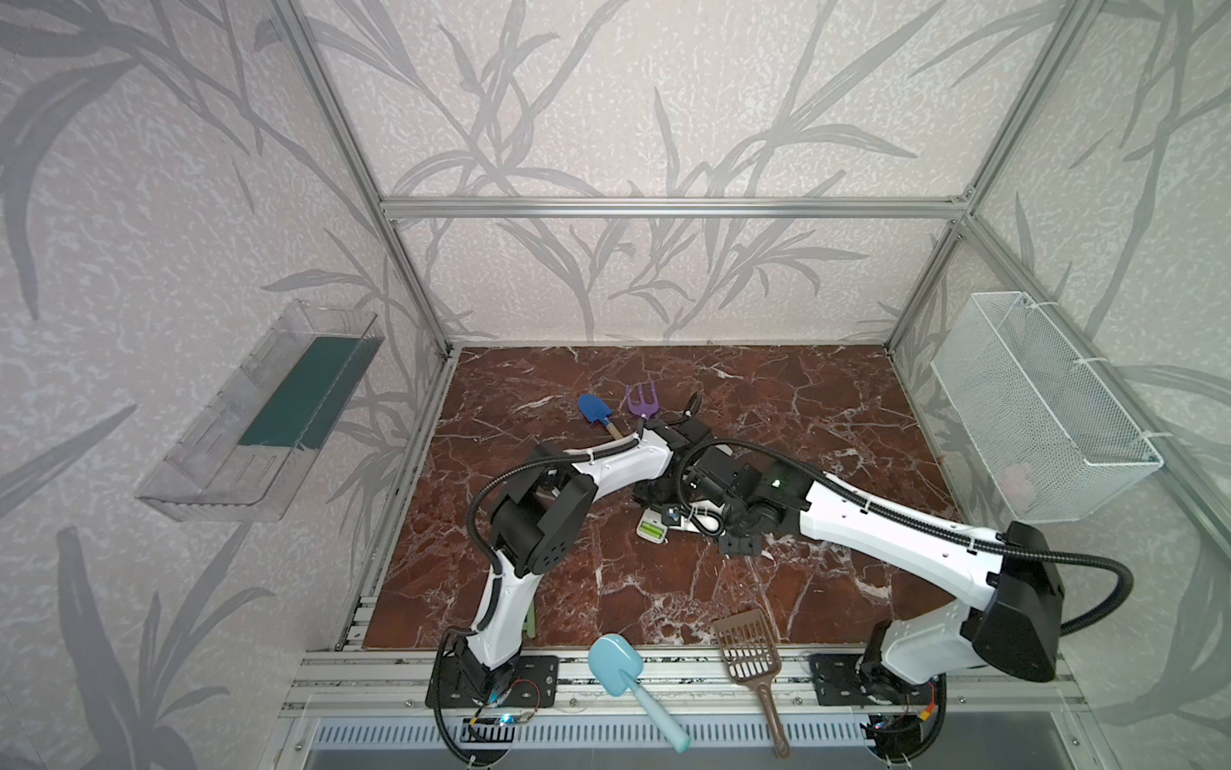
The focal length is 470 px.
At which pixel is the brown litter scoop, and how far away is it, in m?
(748, 645), 0.793 m
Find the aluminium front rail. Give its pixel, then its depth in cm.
(326, 680), 76.9 cm
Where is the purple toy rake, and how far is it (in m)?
(642, 408), 1.118 m
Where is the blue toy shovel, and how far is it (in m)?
(594, 409), 1.111 m
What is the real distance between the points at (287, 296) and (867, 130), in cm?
104.9
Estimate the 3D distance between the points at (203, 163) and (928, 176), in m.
1.192
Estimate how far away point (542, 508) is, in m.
0.554
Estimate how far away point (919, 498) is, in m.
0.971
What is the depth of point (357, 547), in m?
0.930
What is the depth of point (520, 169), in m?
0.932
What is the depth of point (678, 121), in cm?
86.6
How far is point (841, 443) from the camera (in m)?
1.062
